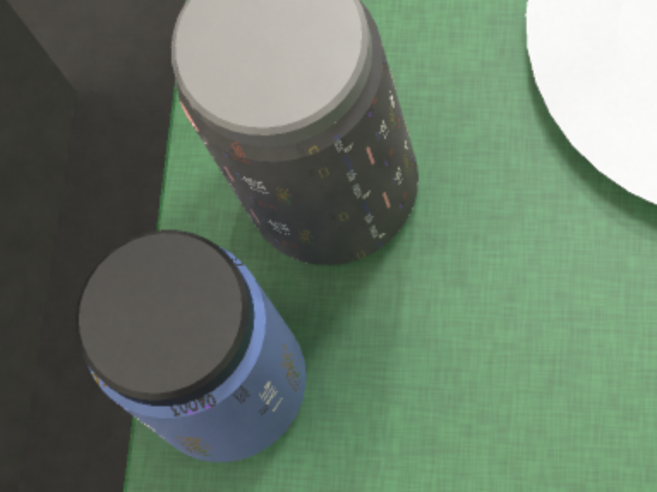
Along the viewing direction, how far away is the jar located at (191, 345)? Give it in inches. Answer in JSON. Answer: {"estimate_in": 23}
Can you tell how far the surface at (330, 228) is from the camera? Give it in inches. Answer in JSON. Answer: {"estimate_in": 26}
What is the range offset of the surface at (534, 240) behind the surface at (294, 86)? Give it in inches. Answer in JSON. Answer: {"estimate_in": 5}
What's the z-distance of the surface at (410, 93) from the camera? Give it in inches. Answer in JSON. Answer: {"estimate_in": 28}
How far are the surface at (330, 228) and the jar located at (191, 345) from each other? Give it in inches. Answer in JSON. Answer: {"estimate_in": 4}
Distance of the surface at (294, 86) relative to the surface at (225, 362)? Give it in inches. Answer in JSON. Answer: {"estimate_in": 4}
